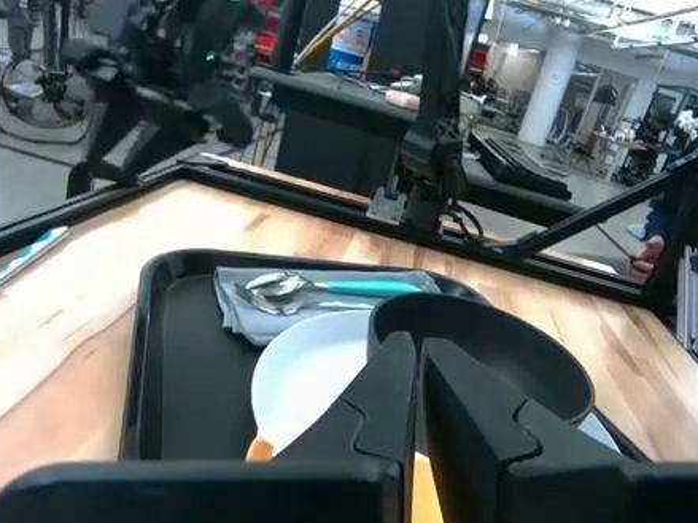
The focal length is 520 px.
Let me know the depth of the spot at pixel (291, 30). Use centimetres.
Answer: Around 110.8cm.
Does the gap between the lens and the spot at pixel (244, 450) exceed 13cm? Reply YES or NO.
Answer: YES.
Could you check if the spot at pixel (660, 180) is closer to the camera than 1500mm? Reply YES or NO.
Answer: YES.
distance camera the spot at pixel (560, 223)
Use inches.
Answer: Around 28.0in.
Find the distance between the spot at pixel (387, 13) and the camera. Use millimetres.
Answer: Around 1354mm.
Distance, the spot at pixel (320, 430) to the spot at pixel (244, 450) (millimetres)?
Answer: Around 278mm.
